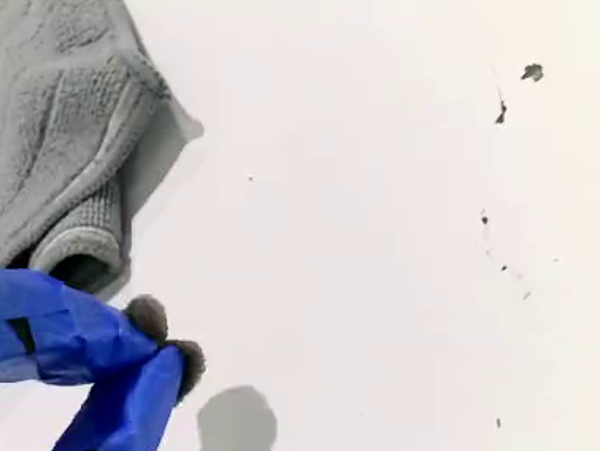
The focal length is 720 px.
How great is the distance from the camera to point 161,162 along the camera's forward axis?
196 millimetres

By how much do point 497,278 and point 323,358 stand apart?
1.48 inches

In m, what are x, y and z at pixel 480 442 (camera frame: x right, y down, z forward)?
(0.030, 0.036, 0.121)

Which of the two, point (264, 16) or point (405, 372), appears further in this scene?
point (264, 16)

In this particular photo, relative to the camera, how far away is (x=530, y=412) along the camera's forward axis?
0.118 metres

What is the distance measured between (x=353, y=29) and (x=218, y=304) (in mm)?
70

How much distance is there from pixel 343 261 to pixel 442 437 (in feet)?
0.135

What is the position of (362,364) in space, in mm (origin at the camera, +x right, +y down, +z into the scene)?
(12, 27, 139)

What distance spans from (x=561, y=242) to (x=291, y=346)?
0.184ft

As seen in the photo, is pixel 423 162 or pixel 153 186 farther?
pixel 153 186

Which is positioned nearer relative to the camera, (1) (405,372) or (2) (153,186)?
(1) (405,372)

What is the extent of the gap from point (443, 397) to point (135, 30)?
0.153 m

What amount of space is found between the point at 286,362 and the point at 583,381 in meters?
0.058

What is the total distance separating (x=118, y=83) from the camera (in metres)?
0.182

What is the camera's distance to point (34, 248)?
0.189 m

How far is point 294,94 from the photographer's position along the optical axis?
17.5cm

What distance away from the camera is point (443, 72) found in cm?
15.1

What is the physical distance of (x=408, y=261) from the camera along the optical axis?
0.141m

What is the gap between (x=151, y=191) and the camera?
0.194 metres

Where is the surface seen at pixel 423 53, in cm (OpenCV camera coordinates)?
(2.5, -3.5, 15.6)

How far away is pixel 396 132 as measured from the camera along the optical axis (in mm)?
153
